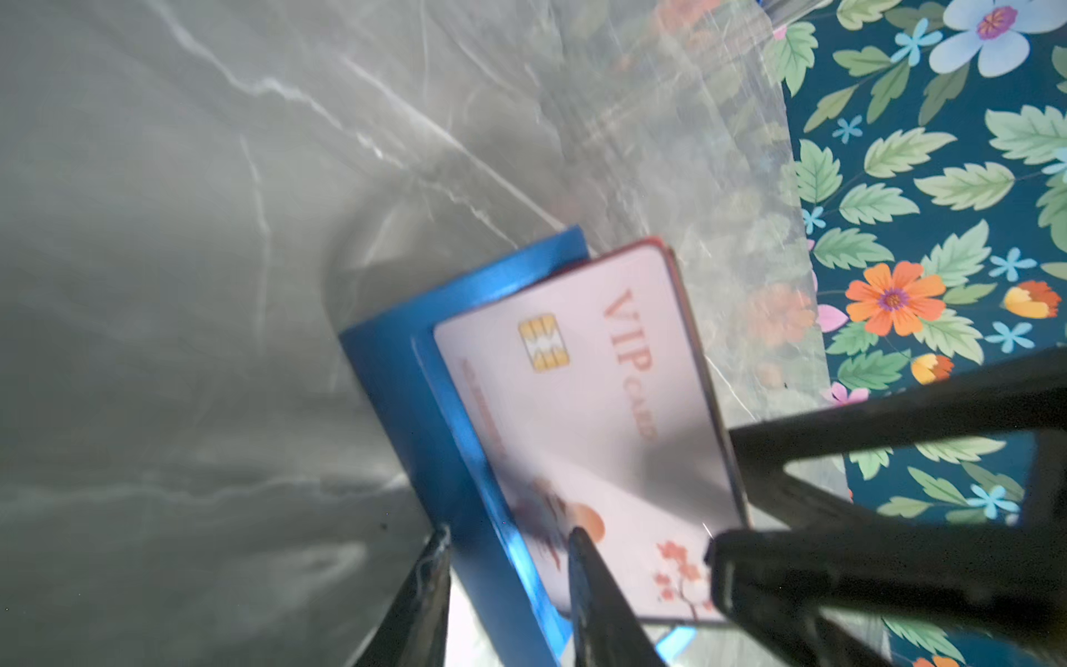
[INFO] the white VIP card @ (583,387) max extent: 80 millimeters
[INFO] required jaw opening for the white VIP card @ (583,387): 51 millimeters
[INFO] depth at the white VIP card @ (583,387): 79 millimeters
